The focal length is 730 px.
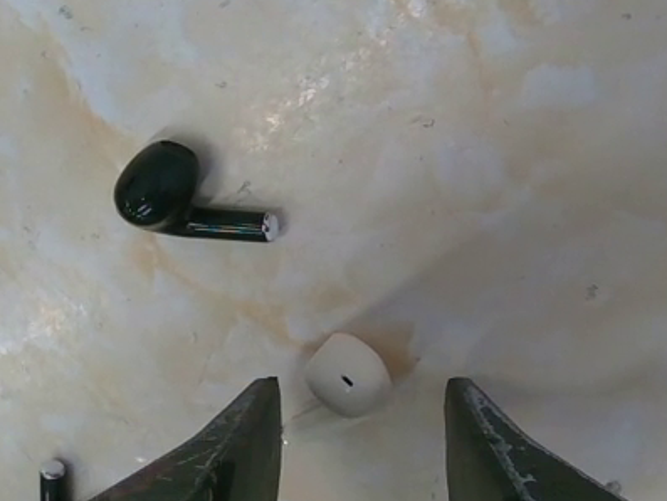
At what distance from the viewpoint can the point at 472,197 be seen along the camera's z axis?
137mm

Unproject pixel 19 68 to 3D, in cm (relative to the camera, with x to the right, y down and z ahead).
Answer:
(-6.4, -3.7, 15.6)

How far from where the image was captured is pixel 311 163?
0.144 metres

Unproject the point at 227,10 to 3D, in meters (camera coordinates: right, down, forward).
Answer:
(-0.019, -0.045, 0.140)

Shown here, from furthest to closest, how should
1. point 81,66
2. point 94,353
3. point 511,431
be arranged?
point 94,353
point 81,66
point 511,431

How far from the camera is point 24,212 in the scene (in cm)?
16.6

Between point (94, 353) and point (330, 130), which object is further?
point (94, 353)

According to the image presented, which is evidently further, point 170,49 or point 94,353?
point 94,353

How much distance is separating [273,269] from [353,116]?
0.036 m

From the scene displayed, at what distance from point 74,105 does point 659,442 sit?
0.451ft

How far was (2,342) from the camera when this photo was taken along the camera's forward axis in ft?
0.585

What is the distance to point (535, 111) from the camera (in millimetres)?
129

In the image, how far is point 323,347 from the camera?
6.08 inches

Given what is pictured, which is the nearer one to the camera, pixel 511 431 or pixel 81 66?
pixel 511 431

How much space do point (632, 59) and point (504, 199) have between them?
32 mm

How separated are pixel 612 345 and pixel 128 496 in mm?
94

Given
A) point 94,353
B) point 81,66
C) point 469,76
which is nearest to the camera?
point 469,76

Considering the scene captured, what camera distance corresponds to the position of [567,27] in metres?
0.124

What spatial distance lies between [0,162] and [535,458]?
0.423ft

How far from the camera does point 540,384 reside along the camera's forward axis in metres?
0.143

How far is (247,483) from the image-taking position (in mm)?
101

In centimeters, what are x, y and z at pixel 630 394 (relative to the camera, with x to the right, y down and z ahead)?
(5.9, 2.8, 13.9)

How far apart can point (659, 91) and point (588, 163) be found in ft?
0.055
